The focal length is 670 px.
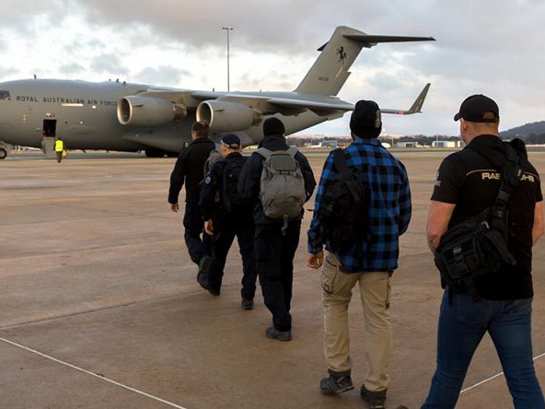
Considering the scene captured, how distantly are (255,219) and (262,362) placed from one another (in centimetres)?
107

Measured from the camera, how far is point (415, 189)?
1697 cm

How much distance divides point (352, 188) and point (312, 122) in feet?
126

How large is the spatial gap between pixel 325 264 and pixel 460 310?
1.05m

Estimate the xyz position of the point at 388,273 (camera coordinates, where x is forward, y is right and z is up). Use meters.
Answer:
(3.76, 0.65, -0.38)

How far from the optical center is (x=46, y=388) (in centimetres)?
377

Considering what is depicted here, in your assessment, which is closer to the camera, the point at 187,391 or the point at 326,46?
the point at 187,391

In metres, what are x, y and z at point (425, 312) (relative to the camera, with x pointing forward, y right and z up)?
(5.44, 1.24, -0.88)

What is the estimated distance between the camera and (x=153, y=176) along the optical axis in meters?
21.3

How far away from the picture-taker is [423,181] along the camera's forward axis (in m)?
19.6

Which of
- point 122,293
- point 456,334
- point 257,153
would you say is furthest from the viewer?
point 122,293

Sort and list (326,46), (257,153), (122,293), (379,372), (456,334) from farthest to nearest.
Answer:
(326,46), (122,293), (257,153), (379,372), (456,334)

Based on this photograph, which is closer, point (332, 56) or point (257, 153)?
point (257, 153)

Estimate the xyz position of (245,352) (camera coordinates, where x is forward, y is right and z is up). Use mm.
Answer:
(4491, -182, -990)

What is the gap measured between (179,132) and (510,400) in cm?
3294

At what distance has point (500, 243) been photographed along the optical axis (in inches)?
111

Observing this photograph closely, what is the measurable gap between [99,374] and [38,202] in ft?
33.3

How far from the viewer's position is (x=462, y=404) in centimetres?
362

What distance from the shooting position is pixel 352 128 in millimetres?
3817

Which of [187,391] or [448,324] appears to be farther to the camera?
[187,391]

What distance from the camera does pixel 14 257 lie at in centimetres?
766

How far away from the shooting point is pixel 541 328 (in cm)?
496

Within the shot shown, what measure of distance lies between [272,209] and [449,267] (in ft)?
6.13
